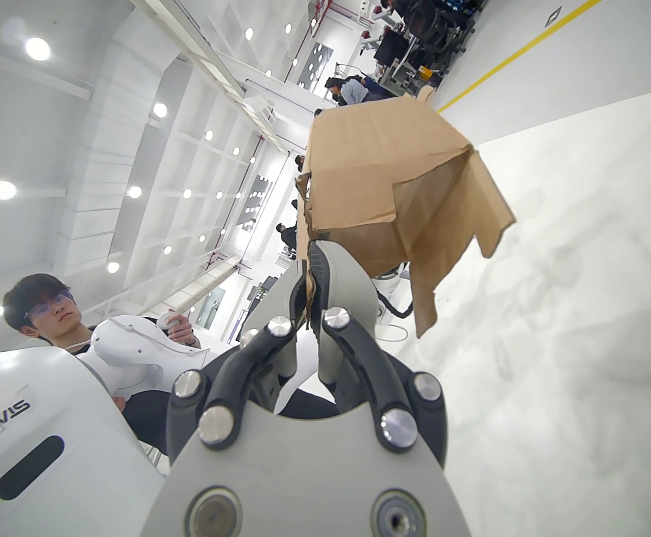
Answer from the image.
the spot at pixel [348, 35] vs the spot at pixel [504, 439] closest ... the spot at pixel [504, 439]
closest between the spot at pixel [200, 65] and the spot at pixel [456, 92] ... the spot at pixel [456, 92]
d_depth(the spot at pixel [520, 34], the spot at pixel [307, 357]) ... 4.6 ft
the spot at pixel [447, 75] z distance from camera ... 10.9 ft
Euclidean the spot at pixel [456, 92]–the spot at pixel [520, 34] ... 3.0 ft
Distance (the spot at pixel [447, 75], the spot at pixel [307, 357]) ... 14.8 ft
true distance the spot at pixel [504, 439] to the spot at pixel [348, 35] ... 25.1 ft
